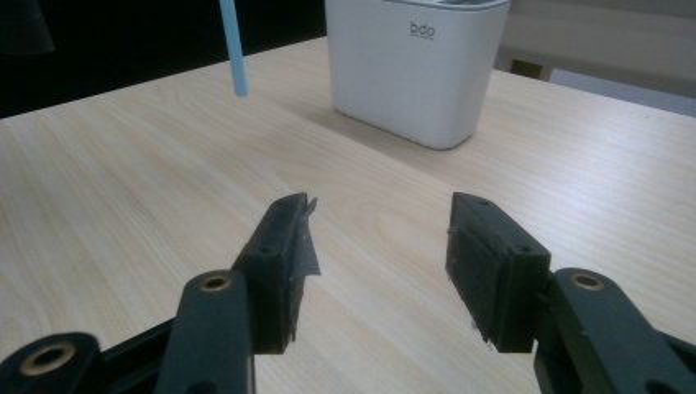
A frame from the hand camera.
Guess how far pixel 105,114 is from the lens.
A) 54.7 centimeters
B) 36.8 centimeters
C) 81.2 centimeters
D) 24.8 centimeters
B
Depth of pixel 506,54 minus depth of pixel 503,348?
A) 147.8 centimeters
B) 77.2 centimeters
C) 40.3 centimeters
A
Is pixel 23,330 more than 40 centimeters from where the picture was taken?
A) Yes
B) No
B
